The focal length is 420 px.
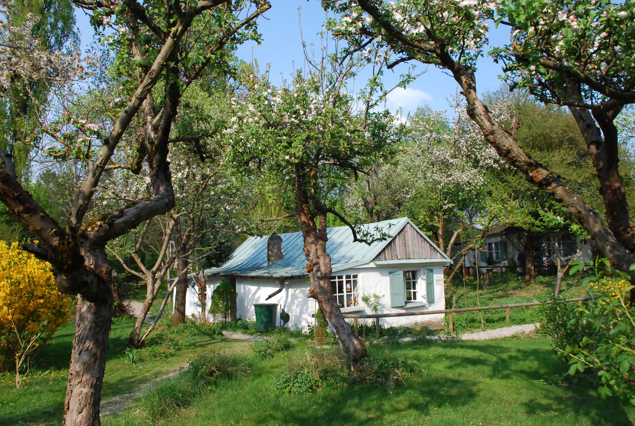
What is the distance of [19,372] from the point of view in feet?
31.1

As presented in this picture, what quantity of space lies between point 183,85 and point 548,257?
3134 cm

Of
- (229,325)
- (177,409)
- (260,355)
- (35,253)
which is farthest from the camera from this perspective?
(229,325)

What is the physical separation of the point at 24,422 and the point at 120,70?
18.8ft

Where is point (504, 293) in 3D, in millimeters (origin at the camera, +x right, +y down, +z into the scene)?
(10509, 4541, 23507)

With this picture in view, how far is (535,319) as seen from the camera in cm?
1584

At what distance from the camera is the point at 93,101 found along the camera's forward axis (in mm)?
11161

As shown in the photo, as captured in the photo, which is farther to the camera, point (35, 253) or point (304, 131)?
point (304, 131)

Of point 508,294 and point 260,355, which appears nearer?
point 260,355

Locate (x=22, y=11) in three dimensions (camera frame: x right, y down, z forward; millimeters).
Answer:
(-11719, -8002, 16649)

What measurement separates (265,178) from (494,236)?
3020cm

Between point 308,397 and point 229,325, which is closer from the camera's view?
point 308,397

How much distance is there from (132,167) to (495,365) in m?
8.52

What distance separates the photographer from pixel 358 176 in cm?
1008

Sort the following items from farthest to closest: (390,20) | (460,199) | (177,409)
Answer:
1. (460,199)
2. (177,409)
3. (390,20)

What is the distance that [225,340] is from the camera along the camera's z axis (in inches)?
576

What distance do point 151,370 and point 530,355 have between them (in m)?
9.36

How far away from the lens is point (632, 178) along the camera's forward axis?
2073 cm

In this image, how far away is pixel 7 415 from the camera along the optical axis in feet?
23.0

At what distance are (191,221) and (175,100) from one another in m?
9.68

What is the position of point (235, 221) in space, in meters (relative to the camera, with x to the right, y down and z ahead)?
(-3.10, 0.32, 15.90)

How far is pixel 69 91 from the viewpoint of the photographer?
8.36 m

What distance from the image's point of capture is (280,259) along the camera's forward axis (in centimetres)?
1939
